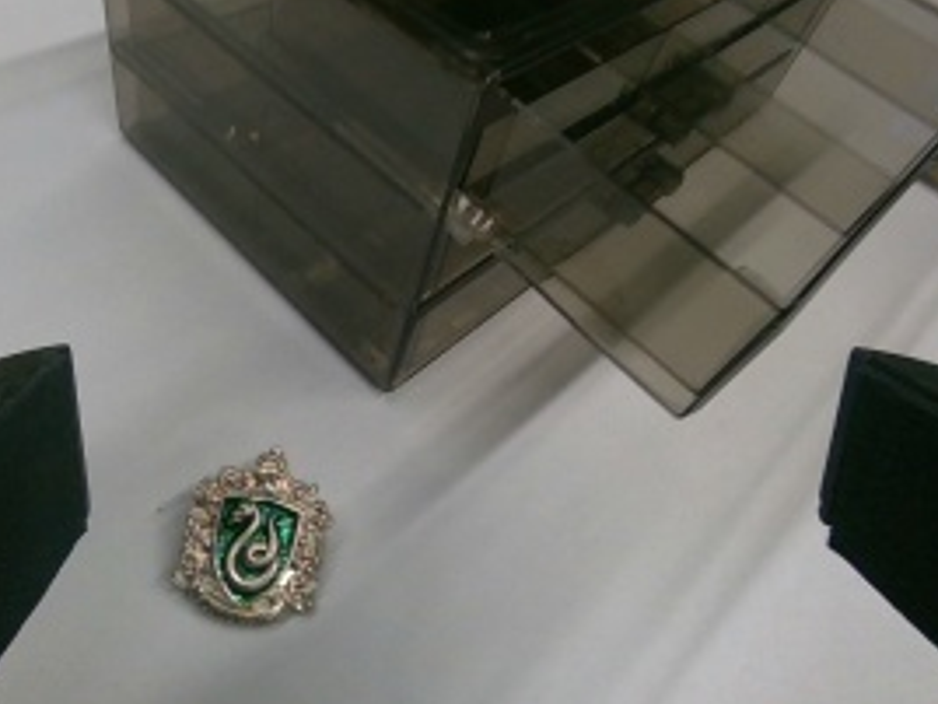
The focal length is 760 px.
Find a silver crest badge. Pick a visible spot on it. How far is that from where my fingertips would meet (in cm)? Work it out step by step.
Where the fingertips would meet: at (450, 373), depth: about 11.4 cm
Silver crest badge: at (257, 523), depth: about 17.7 cm
Ahead = object depth - fingertip depth = 17.7 - 11.4 = 6.3 cm
Right of the fingertips: about -3.9 cm
Down from the fingertips: about 3.9 cm
Straight-line distance = sqrt(ahead^2 + right^2 + down^2) = sqrt(6.3^2 + (-3.9)^2 + 3.9^2) = 8.4 cm
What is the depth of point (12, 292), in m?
0.22
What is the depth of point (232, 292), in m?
0.23
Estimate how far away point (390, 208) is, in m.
0.17
